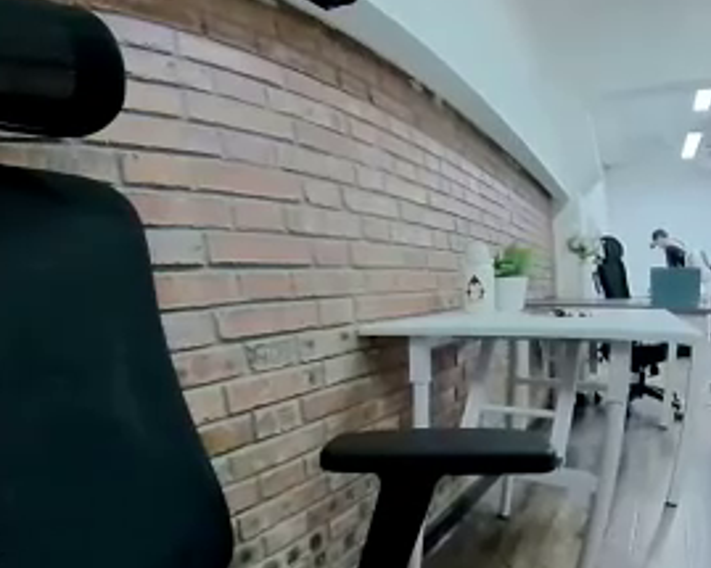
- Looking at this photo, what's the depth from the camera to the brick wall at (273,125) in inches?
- about 31.4 inches
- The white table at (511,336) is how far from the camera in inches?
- about 29.2 inches
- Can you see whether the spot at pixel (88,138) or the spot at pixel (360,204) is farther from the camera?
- the spot at pixel (360,204)
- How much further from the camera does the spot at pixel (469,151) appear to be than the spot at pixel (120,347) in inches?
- about 55.1 inches
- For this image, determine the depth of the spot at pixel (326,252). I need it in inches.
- about 34.6 inches
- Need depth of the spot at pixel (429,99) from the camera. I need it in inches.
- about 59.1 inches
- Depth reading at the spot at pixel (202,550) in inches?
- about 14.3 inches
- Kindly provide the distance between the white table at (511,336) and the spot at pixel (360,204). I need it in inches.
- about 18.6 inches
